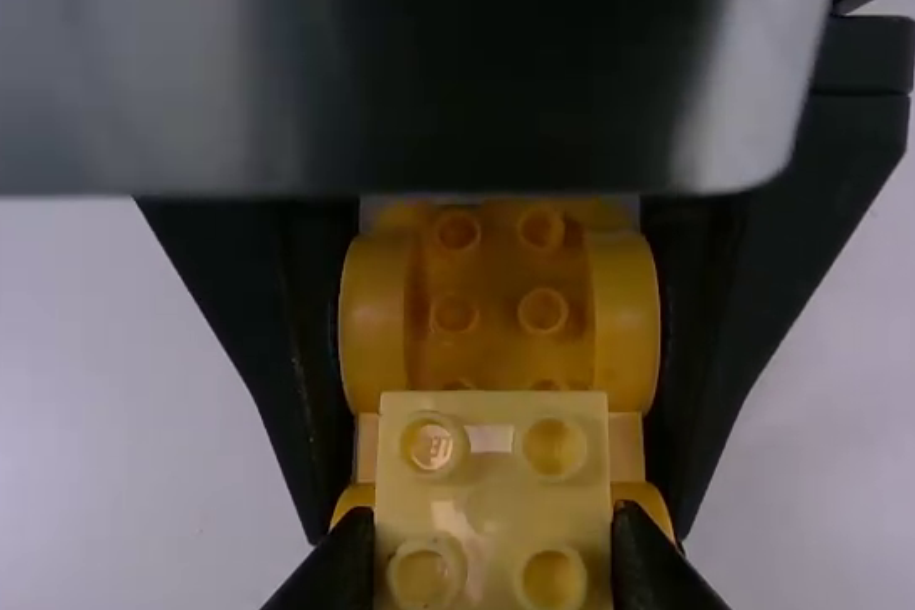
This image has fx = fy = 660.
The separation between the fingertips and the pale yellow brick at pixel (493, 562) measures 10mm.
